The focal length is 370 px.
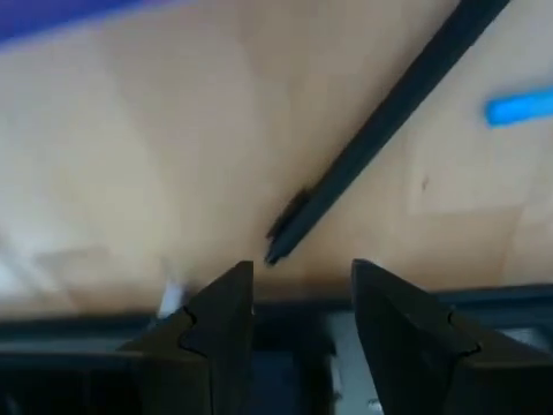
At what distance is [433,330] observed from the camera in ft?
0.215

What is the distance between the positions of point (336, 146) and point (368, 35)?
0.127 feet

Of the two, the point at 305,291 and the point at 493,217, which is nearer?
the point at 493,217

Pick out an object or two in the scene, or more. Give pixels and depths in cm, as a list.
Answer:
- black pen (380, 125): 12.7 cm

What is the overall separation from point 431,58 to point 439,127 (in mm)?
26

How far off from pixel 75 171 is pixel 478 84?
147 mm

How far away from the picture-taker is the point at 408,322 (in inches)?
2.81

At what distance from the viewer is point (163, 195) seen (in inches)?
5.96

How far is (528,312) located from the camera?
181mm

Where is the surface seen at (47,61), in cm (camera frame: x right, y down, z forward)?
(-7.3, -4.6, 11.4)

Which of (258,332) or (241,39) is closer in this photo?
(241,39)

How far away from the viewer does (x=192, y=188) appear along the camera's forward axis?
149 millimetres

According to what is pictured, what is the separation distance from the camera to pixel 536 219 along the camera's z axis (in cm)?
15.9

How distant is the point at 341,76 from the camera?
118mm

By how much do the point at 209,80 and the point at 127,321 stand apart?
0.502 ft

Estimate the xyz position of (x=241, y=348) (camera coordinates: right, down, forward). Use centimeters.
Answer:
(-0.8, 3.1, 8.0)

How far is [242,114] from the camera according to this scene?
12.7cm
